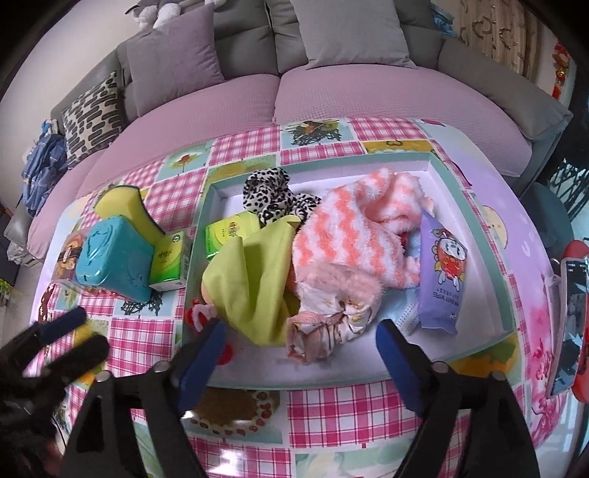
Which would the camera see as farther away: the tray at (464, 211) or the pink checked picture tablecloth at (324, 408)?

The tray.

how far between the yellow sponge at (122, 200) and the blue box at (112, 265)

0.078m.

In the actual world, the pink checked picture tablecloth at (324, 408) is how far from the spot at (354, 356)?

0.052m.

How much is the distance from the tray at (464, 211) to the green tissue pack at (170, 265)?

0.329m.

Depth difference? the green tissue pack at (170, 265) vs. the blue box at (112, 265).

0.054m.

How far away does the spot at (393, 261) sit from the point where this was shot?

0.145m.

